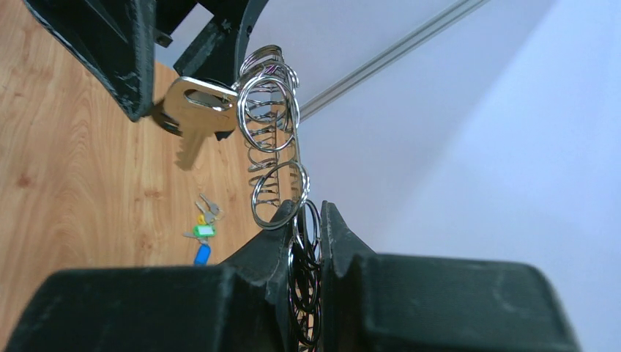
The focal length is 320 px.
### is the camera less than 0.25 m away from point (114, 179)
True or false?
False

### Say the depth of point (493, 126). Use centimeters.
Roughly 66.9 cm from the viewpoint.

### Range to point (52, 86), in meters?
I'd say 0.468 m.

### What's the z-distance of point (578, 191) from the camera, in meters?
Estimated at 0.556 m.

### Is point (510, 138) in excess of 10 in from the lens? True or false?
True

